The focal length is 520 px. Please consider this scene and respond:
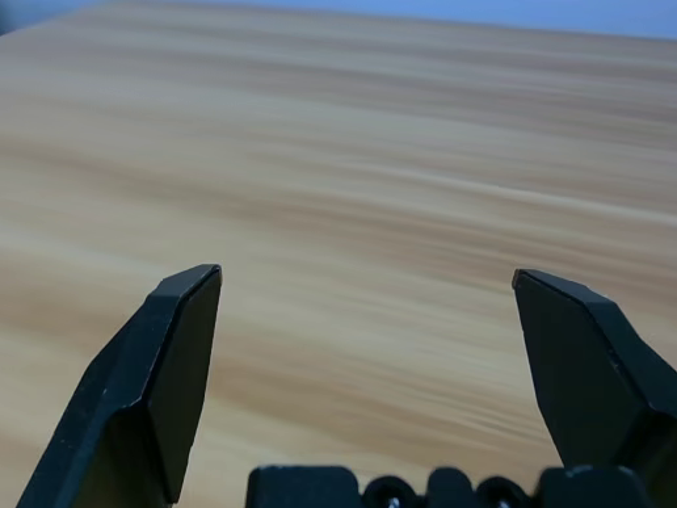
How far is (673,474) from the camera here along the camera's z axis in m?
0.079

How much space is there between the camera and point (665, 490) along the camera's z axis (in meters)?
0.081

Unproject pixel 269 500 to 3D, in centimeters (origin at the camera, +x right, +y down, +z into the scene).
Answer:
(-0.8, 2.8, 5.9)

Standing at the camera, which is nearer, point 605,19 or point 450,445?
point 450,445

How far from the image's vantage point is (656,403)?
80 millimetres

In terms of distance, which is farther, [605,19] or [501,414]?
[605,19]

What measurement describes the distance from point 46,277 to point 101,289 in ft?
0.172

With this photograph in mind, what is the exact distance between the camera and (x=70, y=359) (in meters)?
0.319

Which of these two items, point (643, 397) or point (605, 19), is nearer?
point (643, 397)

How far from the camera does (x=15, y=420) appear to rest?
0.937 feet

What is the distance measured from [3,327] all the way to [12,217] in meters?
0.144

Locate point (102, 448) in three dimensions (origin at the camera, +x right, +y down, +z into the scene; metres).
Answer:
(-0.034, 0.028, 0.072)

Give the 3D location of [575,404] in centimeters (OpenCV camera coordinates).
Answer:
(4.6, 2.9, 10.1)

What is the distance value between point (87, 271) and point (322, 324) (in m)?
0.193

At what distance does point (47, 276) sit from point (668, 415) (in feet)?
1.337

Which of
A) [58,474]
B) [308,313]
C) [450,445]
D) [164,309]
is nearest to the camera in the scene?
[58,474]

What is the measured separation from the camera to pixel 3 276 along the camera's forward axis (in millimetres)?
385

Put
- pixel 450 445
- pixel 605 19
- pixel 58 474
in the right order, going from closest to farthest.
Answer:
1. pixel 58 474
2. pixel 450 445
3. pixel 605 19

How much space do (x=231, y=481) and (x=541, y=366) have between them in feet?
0.603

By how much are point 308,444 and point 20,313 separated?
0.235 m

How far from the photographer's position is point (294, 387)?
0.289 meters

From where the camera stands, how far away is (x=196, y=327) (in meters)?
0.107

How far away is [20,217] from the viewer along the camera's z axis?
1.461ft
